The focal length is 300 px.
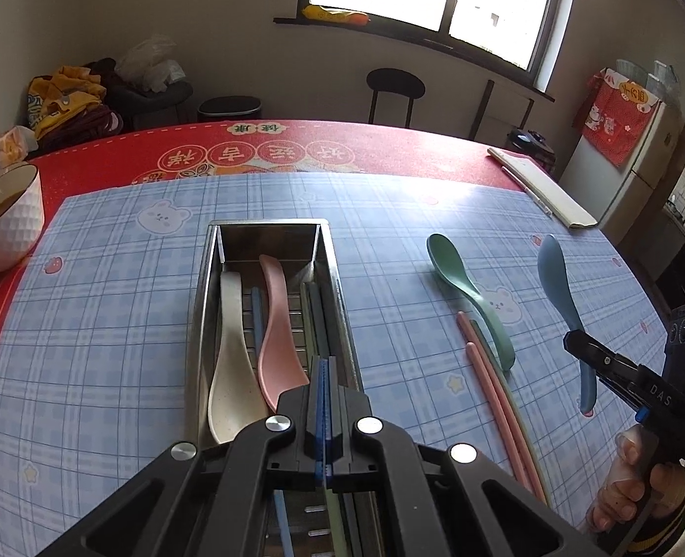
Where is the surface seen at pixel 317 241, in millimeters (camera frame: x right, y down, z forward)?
(-20, -30, 245)

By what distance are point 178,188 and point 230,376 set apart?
250 mm

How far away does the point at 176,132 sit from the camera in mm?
416

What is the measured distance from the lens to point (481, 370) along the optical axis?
0.22m

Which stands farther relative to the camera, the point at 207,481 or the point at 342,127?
the point at 342,127

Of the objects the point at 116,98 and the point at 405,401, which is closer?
the point at 405,401

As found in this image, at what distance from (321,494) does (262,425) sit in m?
0.11

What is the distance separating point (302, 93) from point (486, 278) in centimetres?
109.4

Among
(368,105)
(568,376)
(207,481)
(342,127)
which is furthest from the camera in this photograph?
(368,105)

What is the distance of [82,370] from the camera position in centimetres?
15.5

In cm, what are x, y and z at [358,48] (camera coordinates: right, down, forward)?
(8.2, -90.9, 95.1)

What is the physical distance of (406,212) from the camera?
34.7 cm

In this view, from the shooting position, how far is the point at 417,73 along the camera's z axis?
107.8cm

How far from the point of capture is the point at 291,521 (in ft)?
0.43

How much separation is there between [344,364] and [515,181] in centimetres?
53.9

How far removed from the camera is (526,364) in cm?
23.2

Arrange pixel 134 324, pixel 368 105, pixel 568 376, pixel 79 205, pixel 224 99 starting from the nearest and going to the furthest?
pixel 134 324 < pixel 568 376 < pixel 79 205 < pixel 224 99 < pixel 368 105

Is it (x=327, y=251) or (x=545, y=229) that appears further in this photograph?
(x=545, y=229)

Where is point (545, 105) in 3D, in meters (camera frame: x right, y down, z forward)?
(1.201, -1.005, 1.264)

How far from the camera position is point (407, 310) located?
9.85 inches

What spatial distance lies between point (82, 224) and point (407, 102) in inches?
50.17

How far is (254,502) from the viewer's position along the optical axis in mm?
47

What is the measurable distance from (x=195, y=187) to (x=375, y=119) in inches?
42.61
